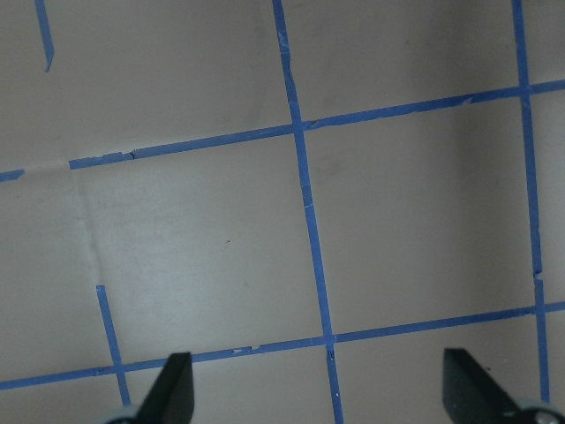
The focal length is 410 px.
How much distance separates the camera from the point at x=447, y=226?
44.8 centimetres

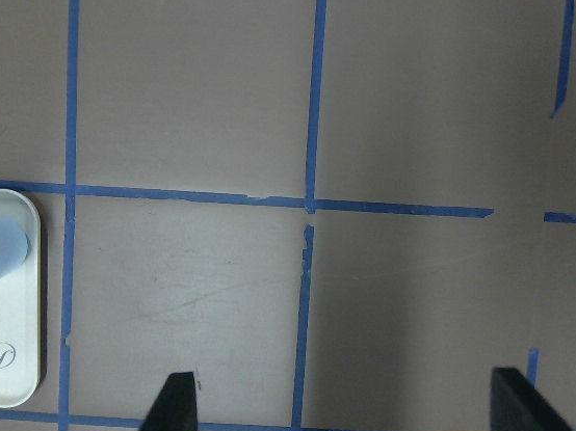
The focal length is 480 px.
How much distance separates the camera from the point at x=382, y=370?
50.2 centimetres

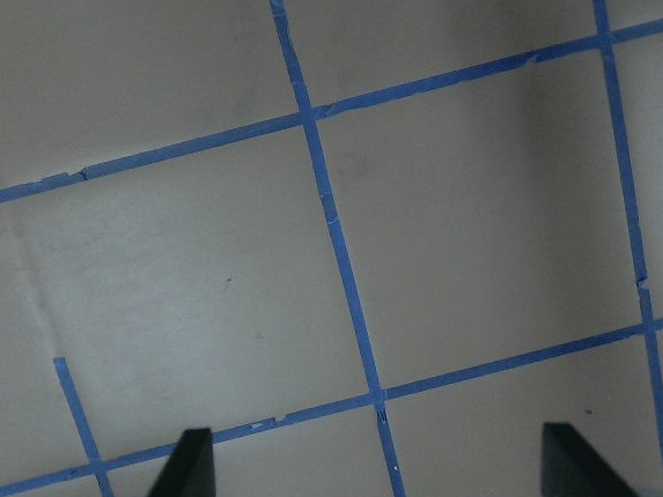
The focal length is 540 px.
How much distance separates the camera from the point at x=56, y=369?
44.7 centimetres

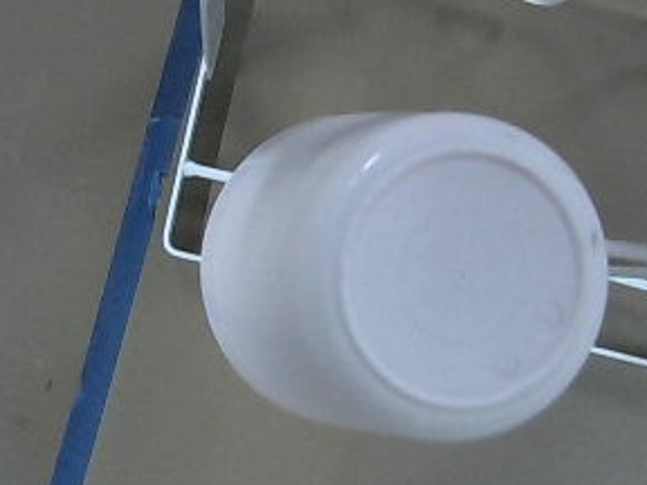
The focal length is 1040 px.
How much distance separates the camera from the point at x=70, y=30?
32.8 centimetres

